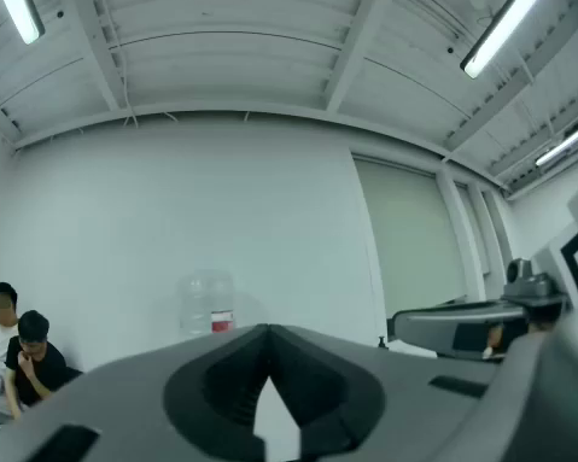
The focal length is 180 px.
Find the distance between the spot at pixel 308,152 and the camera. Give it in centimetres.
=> The depth is 149.9 centimetres.
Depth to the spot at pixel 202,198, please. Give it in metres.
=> About 1.131 metres.
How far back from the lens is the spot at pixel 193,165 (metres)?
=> Somewhere near 1.203 metres.
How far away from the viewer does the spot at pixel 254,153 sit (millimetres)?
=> Roughly 1361 millimetres from the viewpoint.
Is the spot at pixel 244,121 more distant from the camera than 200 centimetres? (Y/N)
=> N
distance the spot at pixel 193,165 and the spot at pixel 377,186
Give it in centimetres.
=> Somewhere around 173.3 centimetres.
